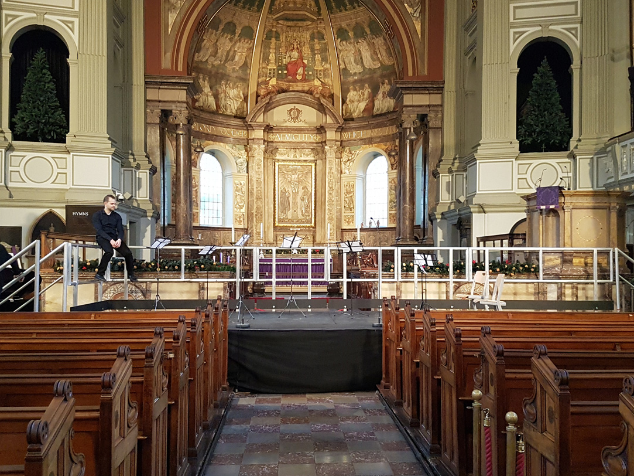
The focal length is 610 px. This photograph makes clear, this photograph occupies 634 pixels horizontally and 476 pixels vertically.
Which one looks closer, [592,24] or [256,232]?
[592,24]

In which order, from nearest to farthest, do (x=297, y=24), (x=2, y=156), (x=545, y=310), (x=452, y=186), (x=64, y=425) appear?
(x=64, y=425), (x=545, y=310), (x=2, y=156), (x=452, y=186), (x=297, y=24)

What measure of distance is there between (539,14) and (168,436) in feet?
43.8

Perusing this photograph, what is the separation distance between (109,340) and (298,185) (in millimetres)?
17747

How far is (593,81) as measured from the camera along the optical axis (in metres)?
13.6

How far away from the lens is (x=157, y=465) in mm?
3593

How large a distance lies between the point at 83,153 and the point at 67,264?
5.57 m

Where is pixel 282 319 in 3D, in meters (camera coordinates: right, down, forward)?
(-0.52, 1.22, 9.17)

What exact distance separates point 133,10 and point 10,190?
22.4ft

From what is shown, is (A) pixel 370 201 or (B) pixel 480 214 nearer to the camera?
(B) pixel 480 214

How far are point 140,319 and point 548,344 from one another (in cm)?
365

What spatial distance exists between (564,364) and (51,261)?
29.3ft

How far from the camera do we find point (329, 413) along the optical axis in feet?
21.4

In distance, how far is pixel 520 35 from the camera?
46.4ft

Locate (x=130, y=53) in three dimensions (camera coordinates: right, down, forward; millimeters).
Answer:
(-5108, -5074, 16852)

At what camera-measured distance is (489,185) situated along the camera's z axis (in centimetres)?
1403

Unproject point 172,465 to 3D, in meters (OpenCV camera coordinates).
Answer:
(-0.96, 1.53, 4.10)

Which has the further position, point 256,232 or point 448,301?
point 256,232

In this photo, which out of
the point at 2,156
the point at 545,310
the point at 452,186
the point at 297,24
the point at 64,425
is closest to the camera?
the point at 64,425

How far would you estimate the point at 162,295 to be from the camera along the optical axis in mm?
10945

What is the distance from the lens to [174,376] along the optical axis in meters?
4.03

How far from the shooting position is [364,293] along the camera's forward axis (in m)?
13.4

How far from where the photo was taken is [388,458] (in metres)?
4.99
